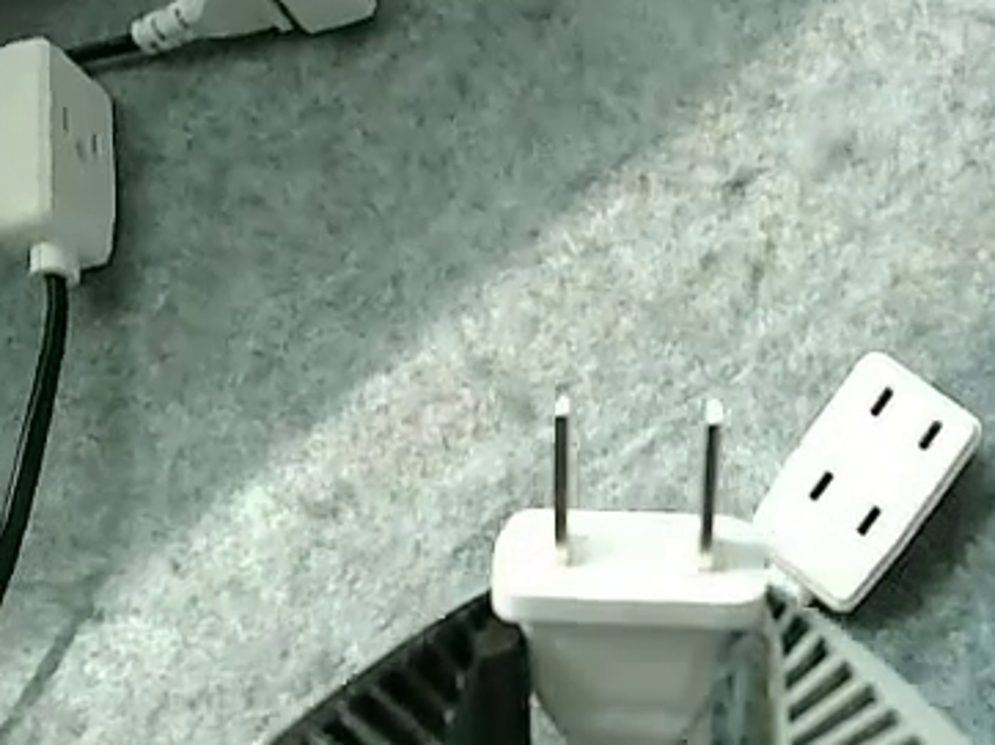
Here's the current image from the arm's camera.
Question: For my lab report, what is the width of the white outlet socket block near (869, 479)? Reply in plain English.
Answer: Edge to edge, the white outlet socket block near (869, 479) spans 3.0 centimeters.

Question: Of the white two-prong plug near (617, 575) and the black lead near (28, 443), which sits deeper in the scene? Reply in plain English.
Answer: Between the black lead near (28, 443) and the white two-prong plug near (617, 575), the one that lies farther from the camera is the black lead.

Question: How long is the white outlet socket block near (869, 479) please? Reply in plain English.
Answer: The object referred to as the white outlet socket block near (869, 479) is roughly 4.9 centimeters long.

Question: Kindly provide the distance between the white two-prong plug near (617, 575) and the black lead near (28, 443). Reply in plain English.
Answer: In the real scene, the white two-prong plug near (617, 575) and the black lead near (28, 443) are separated by 21.4 centimeters, point to point.

